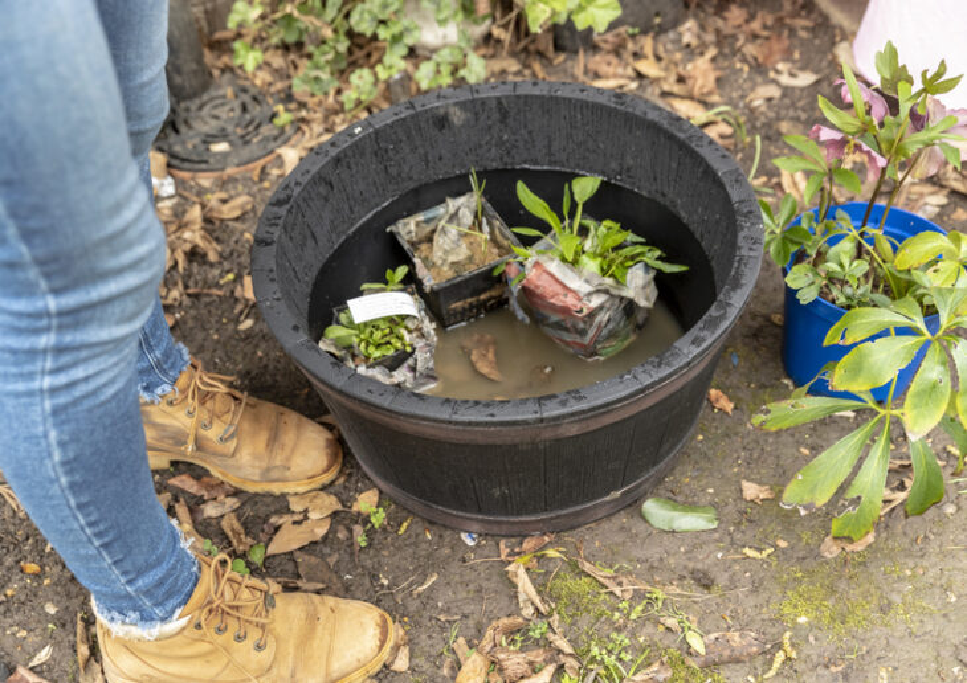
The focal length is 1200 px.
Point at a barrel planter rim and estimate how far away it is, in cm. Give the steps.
Pixel: (526, 407)
Edges: (256, 295), (761, 252)
Size in pixels = √((761 − 256)² + (295 − 252)²) = 507 px
True size ≈ 46.8 cm
Depth = focal length × true size ÷ size in pixels = 1200 × 46.8 ÷ 507 = 110.8 cm
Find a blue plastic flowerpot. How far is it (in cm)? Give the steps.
Pixel: (828, 315)
Edges: (810, 392), (900, 209)
Size in pixels = √((900 − 810)² + (392 − 209)²) = 204 px
True size ≈ 21.9 cm
Depth = focal length × true size ÷ size in pixels = 1200 × 21.9 ÷ 204 = 128.8 cm
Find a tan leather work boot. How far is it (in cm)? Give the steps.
Pixel: (239, 436)
Edges: (141, 407), (337, 467)
Size in pixels = √((337 − 141)² + (467 − 407)²) = 205 px
True size ≈ 21.8 cm
Depth = focal length × true size ÷ size in pixels = 1200 × 21.8 ÷ 205 = 127.6 cm
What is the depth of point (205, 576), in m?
1.06
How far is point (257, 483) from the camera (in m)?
1.28
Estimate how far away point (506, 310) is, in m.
1.42
